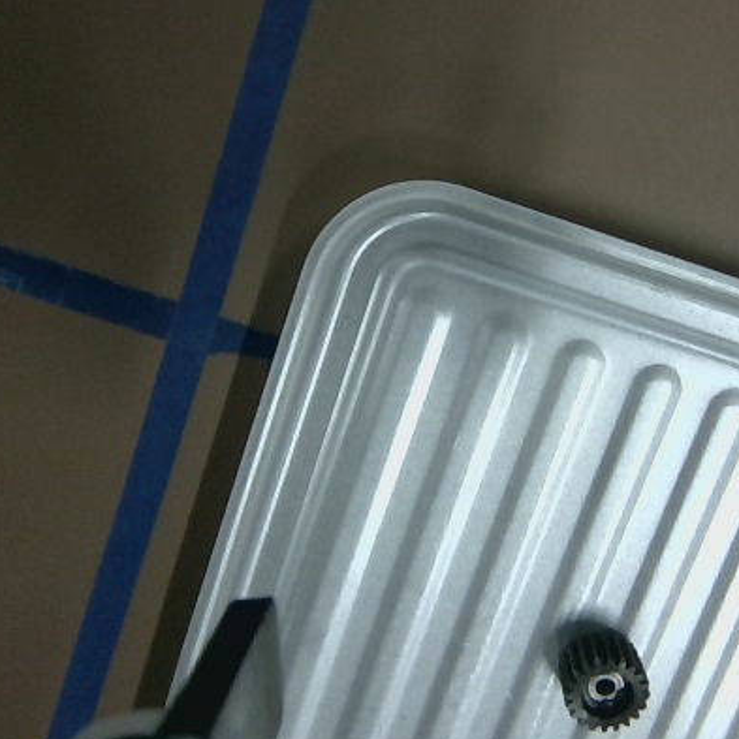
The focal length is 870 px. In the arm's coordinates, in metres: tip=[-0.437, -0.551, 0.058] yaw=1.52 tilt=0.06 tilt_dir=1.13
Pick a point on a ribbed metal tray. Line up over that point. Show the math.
Ribbed metal tray: at (534, 422)
Spot straight below the gripper: (508, 500)
Error right in the image ≈ 0.007 m
Error up in the image ≈ 0.020 m
Image right, in the arm's axes = (cos(yaw), sin(yaw)) = (cos(1.52), sin(1.52)) = (0.051, 0.999)
Image up, in the arm's axes = (-sin(yaw), cos(yaw)) = (-0.999, 0.051)
Move = error right × image right + error up × image up = 0.007 × (0.051, 0.999) + 0.020 × (-0.999, 0.051) = (-0.020, 0.008) m
Target = tip + move = (-0.437, -0.551) + (-0.020, 0.008) = (-0.457, -0.543) m
Distance to move = √((-0.020)² + 0.008²) = 0.022 m
Already lined up (within 0.02 m)? 0.022 ≥ 0.02, so no
